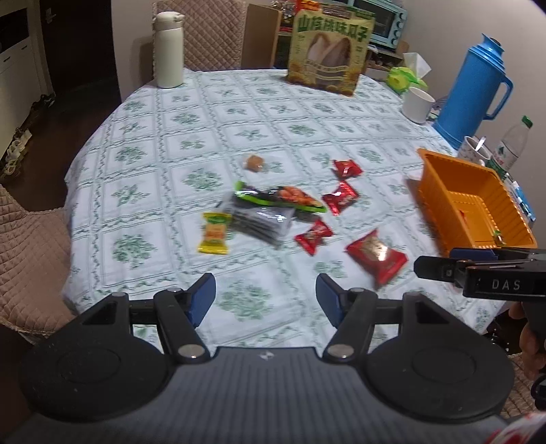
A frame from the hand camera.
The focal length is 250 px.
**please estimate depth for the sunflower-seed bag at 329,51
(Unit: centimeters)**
~51.4 cm

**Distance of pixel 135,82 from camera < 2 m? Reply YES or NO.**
YES

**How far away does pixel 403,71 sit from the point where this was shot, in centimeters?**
~70.4 cm

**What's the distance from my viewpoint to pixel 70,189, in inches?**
~13.1 in

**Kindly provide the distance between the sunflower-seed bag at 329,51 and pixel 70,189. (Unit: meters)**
~0.625 m

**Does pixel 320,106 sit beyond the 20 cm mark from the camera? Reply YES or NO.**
YES

